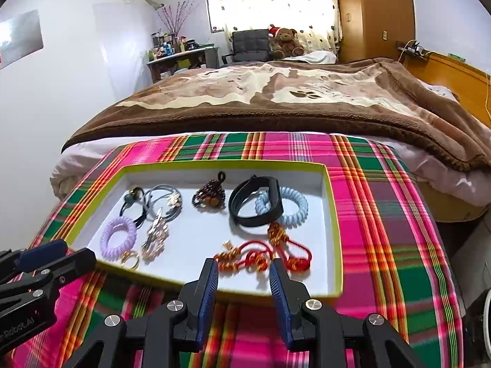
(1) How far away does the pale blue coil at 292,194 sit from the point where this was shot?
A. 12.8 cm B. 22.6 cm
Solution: B.
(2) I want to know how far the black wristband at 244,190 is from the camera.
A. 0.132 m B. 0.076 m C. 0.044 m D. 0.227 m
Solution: D.
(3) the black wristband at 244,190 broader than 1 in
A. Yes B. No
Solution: A.
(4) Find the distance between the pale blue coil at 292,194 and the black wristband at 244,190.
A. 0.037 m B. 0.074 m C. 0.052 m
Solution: C.
